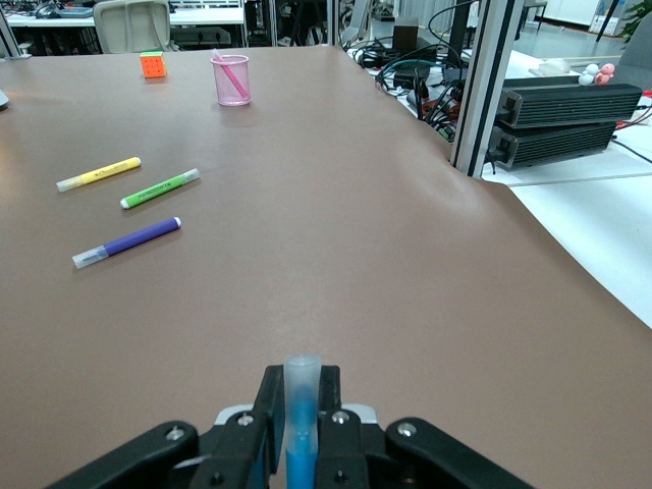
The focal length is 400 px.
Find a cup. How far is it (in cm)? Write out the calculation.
Position in the image: (231, 70)
Edge pixels: (215, 81), (248, 79)
Span in the image = √((248 − 215)² + (81 − 79)²) = 33 px
Real span ≈ 7.6 cm
Depth = focal length × real span / span in the image = 400 × 7.6 / 33 = 92.1 cm
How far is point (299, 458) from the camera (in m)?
0.144
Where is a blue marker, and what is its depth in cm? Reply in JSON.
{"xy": [302, 369], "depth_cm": 14.7}
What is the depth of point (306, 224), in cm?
53.4
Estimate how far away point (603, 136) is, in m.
0.746
